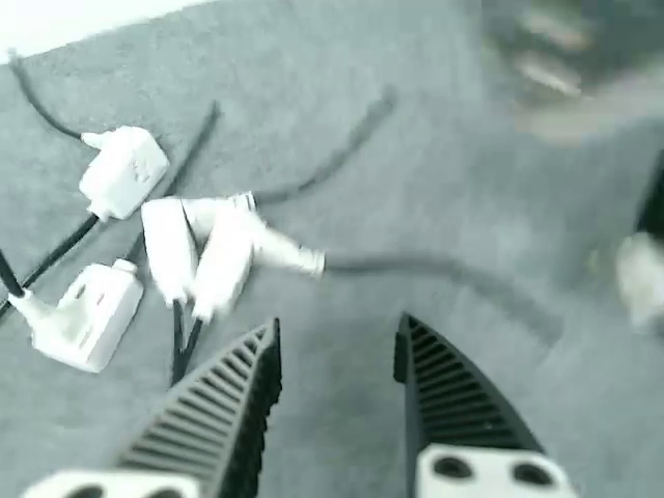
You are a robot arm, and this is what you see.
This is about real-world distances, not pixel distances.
> how far is it the spot at pixel (309, 408) to the spot at pixel (575, 314)
Reply in plain English.
Measured point to point, the spot at pixel (309, 408) and the spot at pixel (575, 314) are 14.2 cm apart.
> hey which is further back, the spot at pixel (620, 128) or the spot at pixel (575, 314)
Reply in plain English.
Of the two, the spot at pixel (620, 128) and the spot at pixel (575, 314), the farther is the spot at pixel (620, 128).
> please estimate depth for the spot at pixel (309, 408)
Reply in plain English.
The spot at pixel (309, 408) lies at roughly 22.1 cm from the camera.
> How far does the spot at pixel (377, 323) lie from the point of view of this shot? Reply in plain English.
Looking through the camera, the spot at pixel (377, 323) is about 24.1 cm away.
